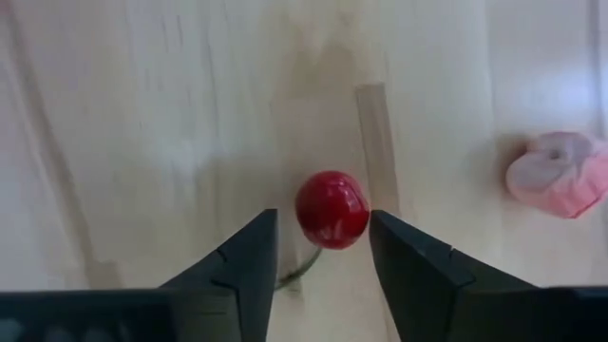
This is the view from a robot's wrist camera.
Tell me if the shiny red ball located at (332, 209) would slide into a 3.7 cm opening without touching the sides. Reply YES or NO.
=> YES
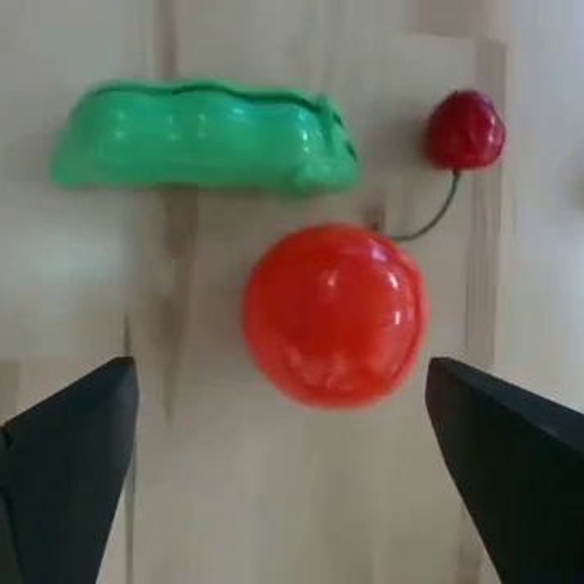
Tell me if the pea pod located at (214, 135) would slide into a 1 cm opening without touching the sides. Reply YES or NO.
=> NO
